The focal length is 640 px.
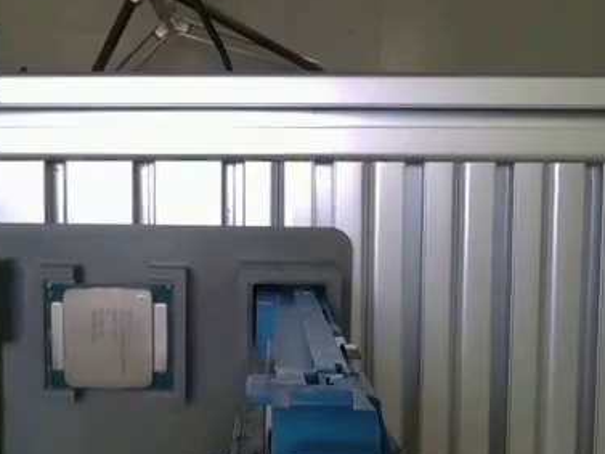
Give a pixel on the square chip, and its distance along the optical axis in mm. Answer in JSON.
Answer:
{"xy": [109, 336], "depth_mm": 262}

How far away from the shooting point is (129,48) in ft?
3.47

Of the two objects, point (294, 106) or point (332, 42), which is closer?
point (294, 106)

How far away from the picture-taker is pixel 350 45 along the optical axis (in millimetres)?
1114

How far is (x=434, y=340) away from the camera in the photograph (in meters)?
0.29

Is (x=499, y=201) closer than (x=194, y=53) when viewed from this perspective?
Yes

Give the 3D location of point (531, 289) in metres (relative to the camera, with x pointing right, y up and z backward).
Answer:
(0.102, -0.028, -0.292)

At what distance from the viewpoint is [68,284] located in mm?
266

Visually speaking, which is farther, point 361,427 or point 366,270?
point 366,270

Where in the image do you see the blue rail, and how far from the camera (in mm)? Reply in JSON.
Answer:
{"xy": [331, 448], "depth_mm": 117}

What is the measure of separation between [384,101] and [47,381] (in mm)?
192

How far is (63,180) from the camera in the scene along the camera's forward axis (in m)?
0.28

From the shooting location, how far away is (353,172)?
28.7 centimetres

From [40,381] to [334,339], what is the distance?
6.04 inches

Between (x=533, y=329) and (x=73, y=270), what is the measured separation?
0.673 feet

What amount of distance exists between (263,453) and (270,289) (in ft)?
0.45

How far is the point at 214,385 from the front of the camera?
0.898ft

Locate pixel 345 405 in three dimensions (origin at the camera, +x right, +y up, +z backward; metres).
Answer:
(0.009, -0.036, -0.128)

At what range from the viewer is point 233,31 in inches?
41.35
